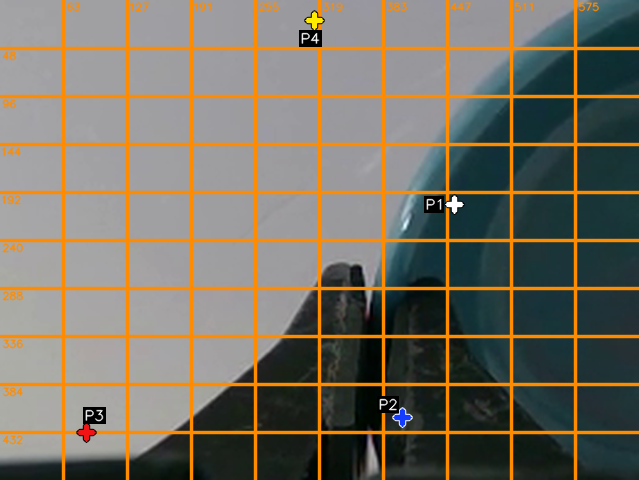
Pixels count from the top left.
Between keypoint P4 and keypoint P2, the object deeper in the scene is keypoint P4.
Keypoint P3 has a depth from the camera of 42.5 centimeters.
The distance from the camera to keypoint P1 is 14.4 centimeters.
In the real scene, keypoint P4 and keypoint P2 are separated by 27.2 centimeters, point to point.
